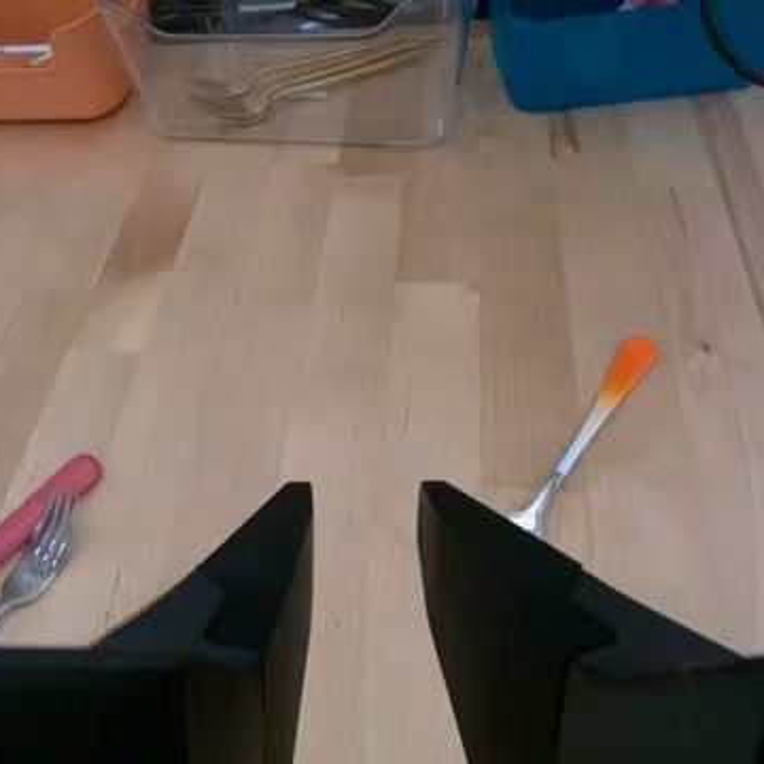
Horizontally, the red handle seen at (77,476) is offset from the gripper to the left.
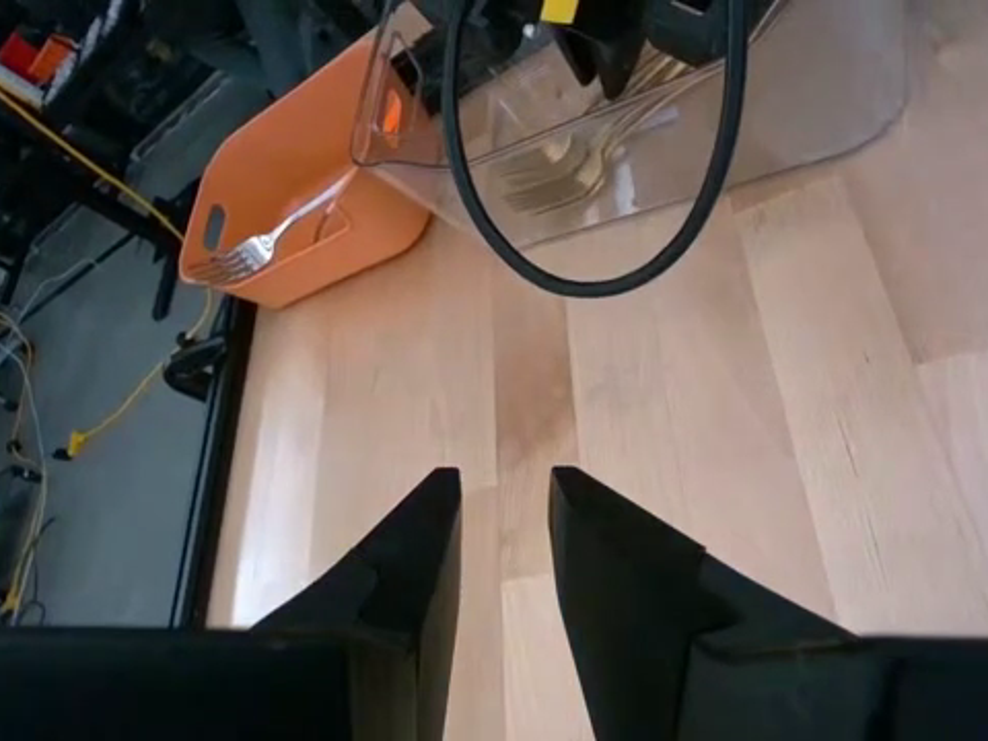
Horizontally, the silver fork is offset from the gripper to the left.
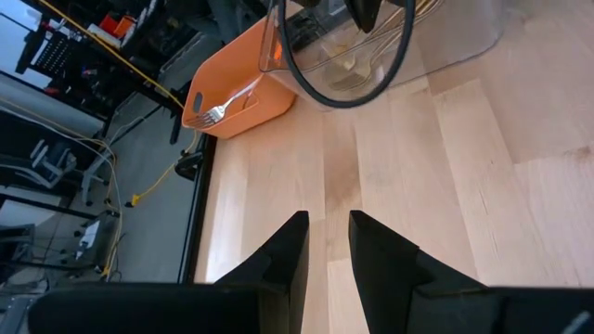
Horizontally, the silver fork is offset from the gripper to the left.
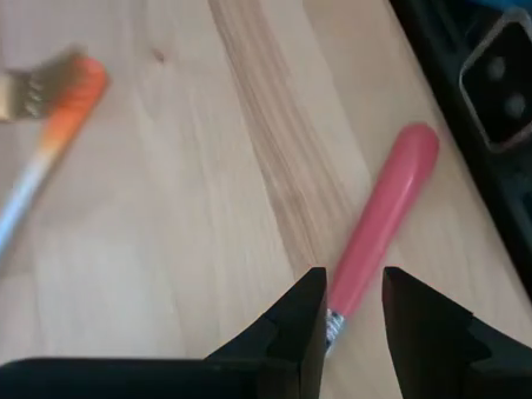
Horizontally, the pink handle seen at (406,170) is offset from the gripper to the right.
